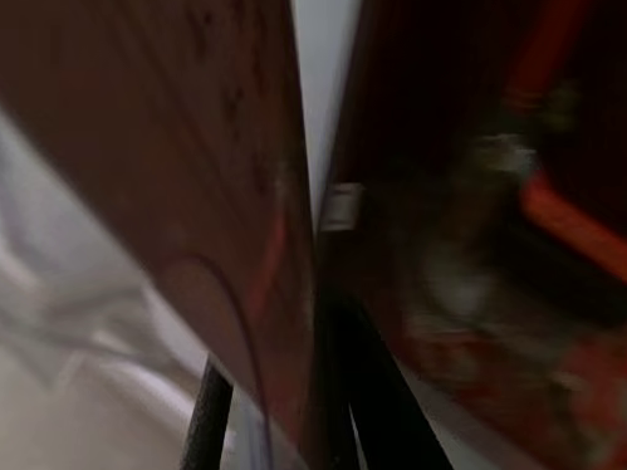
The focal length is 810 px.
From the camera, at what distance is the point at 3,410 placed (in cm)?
137.7

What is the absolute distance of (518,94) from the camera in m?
0.384

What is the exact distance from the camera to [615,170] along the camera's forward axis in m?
0.430

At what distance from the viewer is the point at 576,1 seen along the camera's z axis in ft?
1.162

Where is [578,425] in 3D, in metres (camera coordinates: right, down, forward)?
(0.144, 0.105, 0.461)

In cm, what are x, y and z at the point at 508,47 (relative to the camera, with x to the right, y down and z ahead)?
(8.2, -8.1, 37.6)

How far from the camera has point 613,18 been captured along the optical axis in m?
0.381

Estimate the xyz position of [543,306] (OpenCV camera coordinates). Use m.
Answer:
(0.127, 0.041, 0.479)

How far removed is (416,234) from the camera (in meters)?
0.479

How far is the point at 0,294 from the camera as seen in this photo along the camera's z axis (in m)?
1.502

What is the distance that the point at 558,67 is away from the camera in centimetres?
37.9

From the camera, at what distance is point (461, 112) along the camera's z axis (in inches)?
16.04
